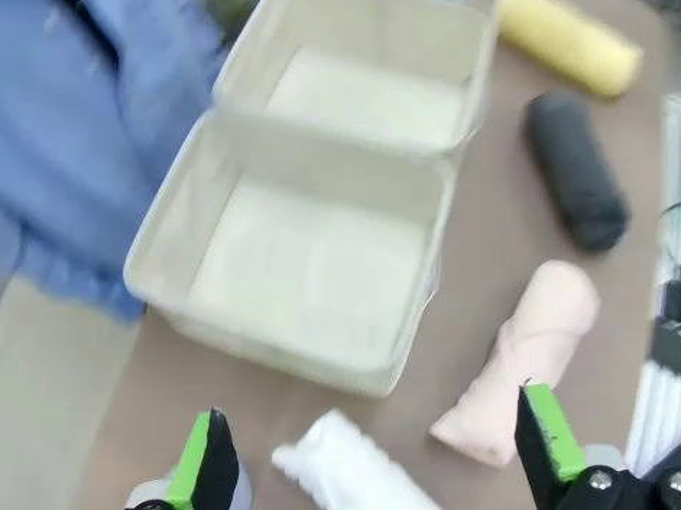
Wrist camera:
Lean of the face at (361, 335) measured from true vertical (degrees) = 89 degrees
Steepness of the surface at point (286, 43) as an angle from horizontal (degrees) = 90 degrees
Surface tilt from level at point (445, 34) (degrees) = 86 degrees
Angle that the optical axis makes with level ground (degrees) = 68 degrees
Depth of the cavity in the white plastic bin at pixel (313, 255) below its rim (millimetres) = 133 mm
